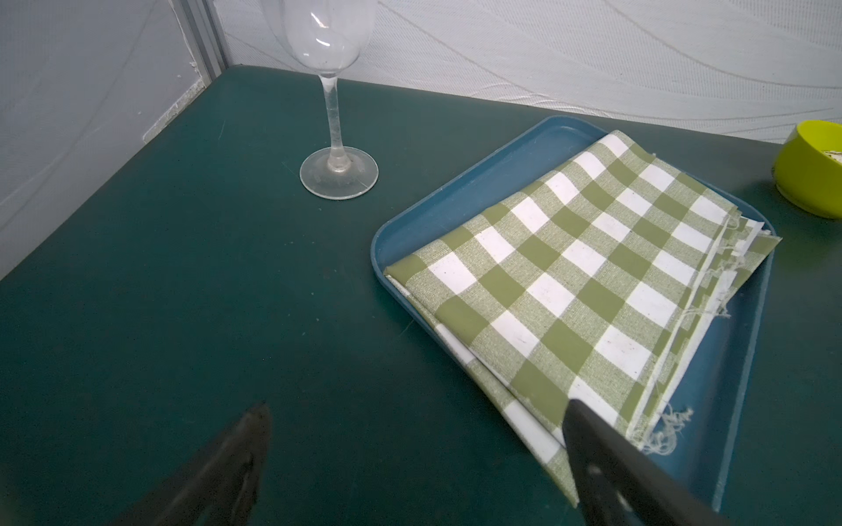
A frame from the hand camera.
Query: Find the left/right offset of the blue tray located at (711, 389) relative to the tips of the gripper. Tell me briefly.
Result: My estimate is 17.5 centimetres right.
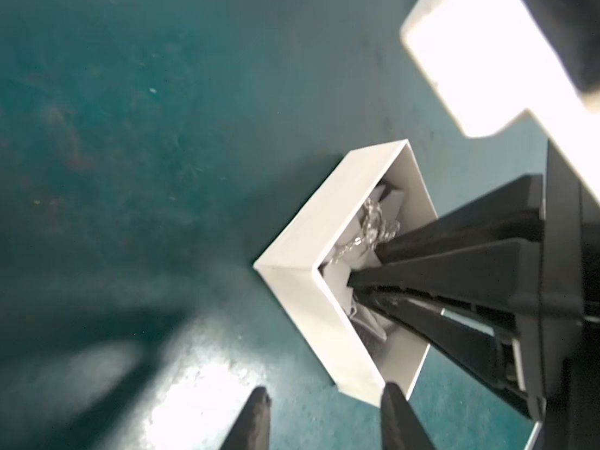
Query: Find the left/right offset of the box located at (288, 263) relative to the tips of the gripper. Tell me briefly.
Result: My estimate is 1.2 centimetres left.
